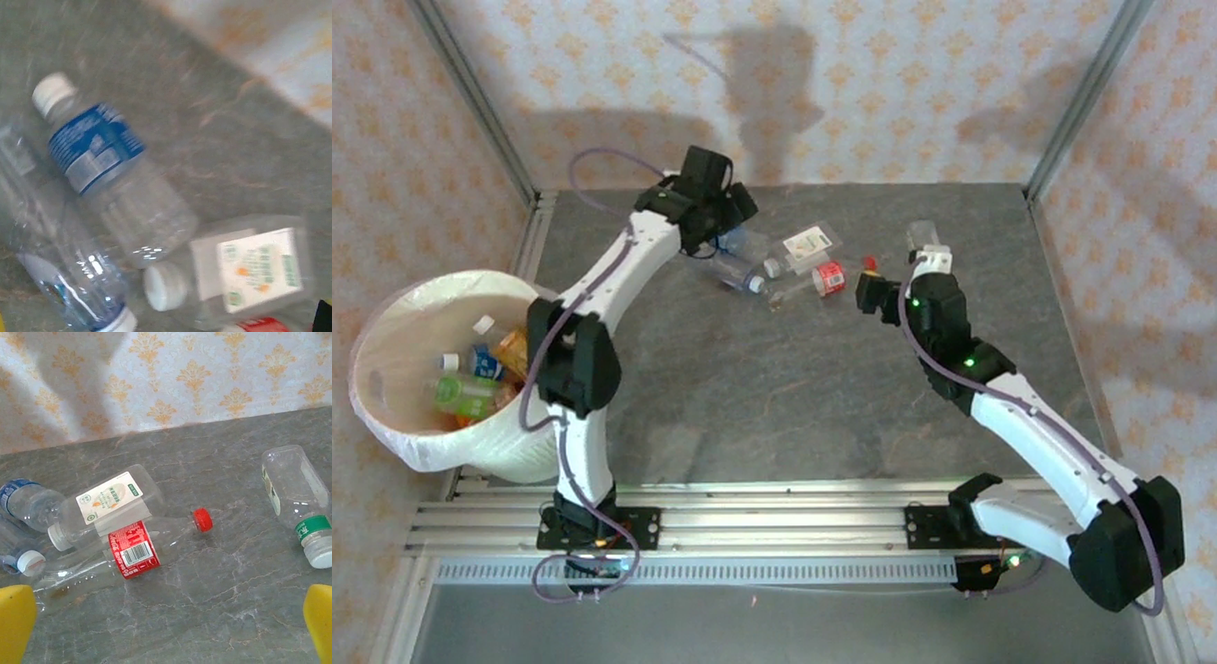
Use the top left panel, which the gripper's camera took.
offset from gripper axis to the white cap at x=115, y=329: Left: 3.0 centimeters / down: 11.8 centimeters.
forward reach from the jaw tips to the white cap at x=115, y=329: 10.1 centimeters.
